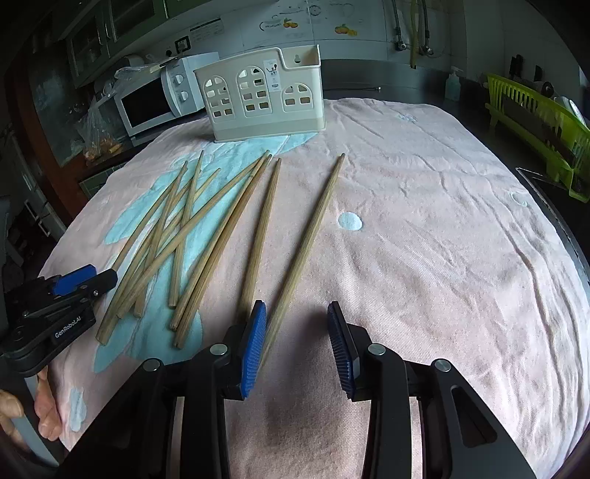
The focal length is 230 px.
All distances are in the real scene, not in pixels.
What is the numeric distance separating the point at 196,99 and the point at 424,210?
0.87 metres

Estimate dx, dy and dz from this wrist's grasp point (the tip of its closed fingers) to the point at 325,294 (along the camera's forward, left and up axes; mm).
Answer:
(8, -18, 10)

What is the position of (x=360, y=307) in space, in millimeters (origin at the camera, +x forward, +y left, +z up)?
(127, -39, -33)

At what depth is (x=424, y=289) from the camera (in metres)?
0.13

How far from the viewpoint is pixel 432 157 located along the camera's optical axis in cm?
23.3

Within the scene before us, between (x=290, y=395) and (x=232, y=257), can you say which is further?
(x=232, y=257)

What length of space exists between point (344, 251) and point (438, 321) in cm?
8.1

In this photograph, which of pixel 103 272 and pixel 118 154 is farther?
pixel 118 154

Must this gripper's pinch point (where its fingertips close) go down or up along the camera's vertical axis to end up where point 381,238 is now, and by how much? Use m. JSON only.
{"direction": "up", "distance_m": 0.045}

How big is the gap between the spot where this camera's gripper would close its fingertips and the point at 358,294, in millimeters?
40

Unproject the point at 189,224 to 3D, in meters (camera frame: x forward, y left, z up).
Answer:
(0.196, 0.098, 0.025)

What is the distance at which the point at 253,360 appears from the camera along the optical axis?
8.4 cm

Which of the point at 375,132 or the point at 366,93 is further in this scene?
the point at 366,93

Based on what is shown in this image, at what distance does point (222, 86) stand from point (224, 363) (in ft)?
1.19

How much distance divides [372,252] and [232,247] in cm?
10.7

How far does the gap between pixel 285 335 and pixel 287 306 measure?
0.74 inches

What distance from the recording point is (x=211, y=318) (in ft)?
0.45

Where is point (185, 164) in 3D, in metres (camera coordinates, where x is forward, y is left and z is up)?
(0.298, 0.164, 0.131)

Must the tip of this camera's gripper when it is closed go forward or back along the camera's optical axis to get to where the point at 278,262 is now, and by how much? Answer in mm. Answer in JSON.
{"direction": "forward", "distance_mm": 30}

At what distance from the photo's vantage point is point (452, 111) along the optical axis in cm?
47.1

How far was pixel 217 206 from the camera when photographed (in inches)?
8.50

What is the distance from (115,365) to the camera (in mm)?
116

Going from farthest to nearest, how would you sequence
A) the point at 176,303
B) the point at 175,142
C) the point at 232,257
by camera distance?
1. the point at 175,142
2. the point at 232,257
3. the point at 176,303

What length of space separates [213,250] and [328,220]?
0.10 m

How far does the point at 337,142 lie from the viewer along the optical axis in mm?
280

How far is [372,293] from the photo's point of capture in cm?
13.4

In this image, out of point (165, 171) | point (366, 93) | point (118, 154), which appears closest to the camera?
point (165, 171)
